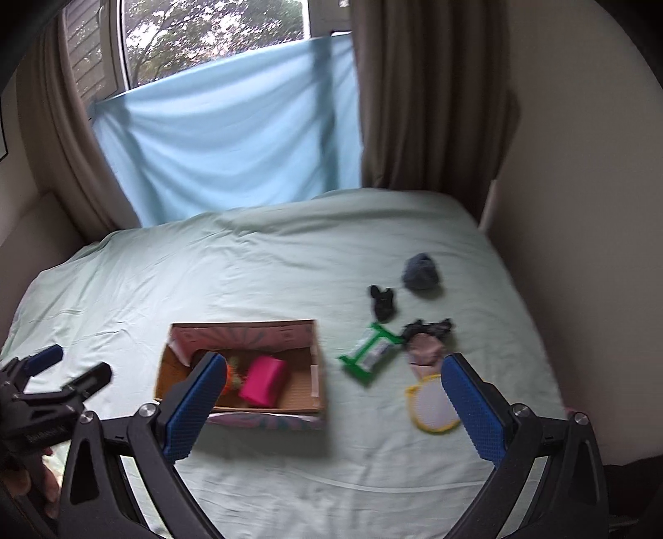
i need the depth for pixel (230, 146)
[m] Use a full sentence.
Pixel (230, 146) appears at a camera distance of 0.902 m.

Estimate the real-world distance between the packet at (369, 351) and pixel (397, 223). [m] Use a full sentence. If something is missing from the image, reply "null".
The distance of the packet at (369, 351) from pixel (397, 223) is about 0.441 m.

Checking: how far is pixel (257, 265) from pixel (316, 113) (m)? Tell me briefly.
Straight-line distance, pixel (257, 265) to pixel (316, 113): 0.644 m.

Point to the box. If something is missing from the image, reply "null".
(317, 372)

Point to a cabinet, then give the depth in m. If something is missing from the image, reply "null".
null

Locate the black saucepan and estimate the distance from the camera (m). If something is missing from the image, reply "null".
null

